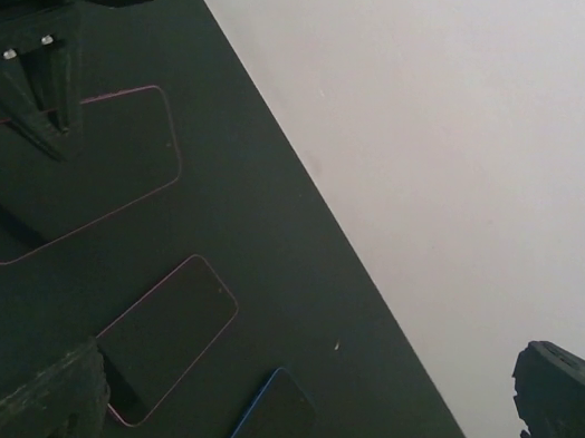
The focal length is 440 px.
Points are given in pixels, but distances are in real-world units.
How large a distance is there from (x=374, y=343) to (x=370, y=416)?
93 millimetres

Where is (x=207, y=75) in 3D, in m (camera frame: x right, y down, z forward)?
(-0.105, -0.177, 0.536)

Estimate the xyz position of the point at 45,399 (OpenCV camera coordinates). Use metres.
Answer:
(-0.042, 0.031, 0.074)

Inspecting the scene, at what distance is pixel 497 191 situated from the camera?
1.631 feet

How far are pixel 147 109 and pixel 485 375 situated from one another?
1.809 feet

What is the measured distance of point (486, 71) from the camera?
45.5 cm

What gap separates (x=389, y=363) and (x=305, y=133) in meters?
0.331

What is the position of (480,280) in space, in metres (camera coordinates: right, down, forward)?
(0.238, 0.078, 0.550)

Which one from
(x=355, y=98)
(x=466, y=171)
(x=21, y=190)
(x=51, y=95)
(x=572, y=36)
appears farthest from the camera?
(x=355, y=98)

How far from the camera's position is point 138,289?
368 mm

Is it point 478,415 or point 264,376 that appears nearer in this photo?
point 264,376

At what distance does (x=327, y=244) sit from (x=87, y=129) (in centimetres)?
32.3

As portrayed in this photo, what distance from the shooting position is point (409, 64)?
49.1 centimetres

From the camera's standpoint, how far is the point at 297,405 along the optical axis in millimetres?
438

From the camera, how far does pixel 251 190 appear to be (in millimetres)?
516

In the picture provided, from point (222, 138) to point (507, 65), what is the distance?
318 mm

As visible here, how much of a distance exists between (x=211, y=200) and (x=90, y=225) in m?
0.135

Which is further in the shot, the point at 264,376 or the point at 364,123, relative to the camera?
the point at 364,123

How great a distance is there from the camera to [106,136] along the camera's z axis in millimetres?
399

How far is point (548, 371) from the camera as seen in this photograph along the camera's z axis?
82 millimetres

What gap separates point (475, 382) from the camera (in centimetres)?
61.4

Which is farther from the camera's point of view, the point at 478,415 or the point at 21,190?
the point at 478,415

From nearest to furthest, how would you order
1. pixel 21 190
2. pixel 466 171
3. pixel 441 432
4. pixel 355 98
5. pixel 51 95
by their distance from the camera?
pixel 51 95 → pixel 21 190 → pixel 466 171 → pixel 355 98 → pixel 441 432
